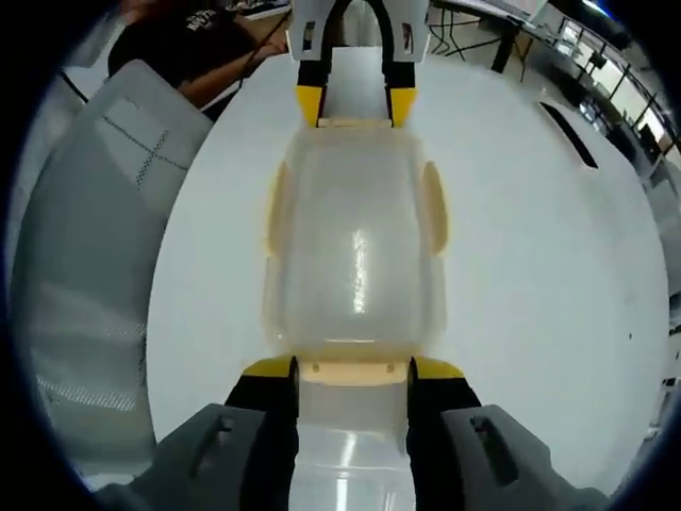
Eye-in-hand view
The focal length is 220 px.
the container at (355, 256) depth	132 mm
camera range to the spot at pixel (457, 150)	179 mm
the spot at pixel (507, 127) observed depth	195 mm
the spot at pixel (497, 296) vs the spot at pixel (330, 83) farther	The spot at pixel (330, 83)
